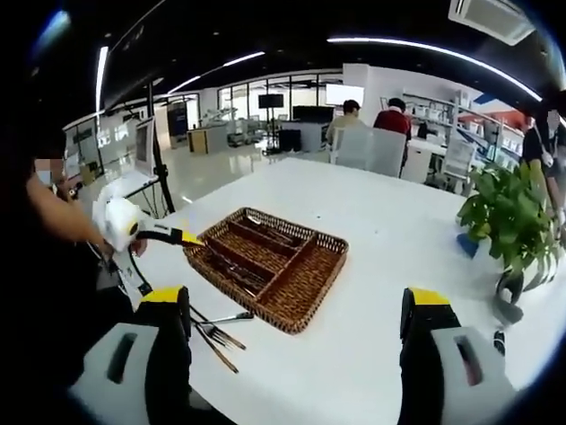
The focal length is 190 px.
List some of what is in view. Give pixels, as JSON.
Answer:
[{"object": "basket", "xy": [269, 266]}]

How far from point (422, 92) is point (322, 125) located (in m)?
3.014

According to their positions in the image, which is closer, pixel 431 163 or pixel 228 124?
pixel 431 163

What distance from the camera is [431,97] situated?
10.002ft

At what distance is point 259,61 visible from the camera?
420.4cm

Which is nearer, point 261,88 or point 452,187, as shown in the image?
point 452,187

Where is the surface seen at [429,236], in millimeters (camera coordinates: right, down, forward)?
(503, 90, 508)

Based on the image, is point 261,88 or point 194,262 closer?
point 194,262

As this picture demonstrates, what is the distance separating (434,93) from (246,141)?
572.7 cm

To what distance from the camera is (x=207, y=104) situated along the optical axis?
5.644m

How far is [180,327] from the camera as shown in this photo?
0.070m

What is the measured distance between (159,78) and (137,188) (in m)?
6.059

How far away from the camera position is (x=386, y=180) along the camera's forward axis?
91.9 centimetres

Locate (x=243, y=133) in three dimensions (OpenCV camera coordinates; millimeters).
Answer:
(-1241, -2425, 5397)

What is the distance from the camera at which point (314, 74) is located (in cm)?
473.7

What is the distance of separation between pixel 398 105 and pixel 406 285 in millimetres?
2183

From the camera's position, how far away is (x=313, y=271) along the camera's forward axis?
1.388ft

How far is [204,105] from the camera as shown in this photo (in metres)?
5.608
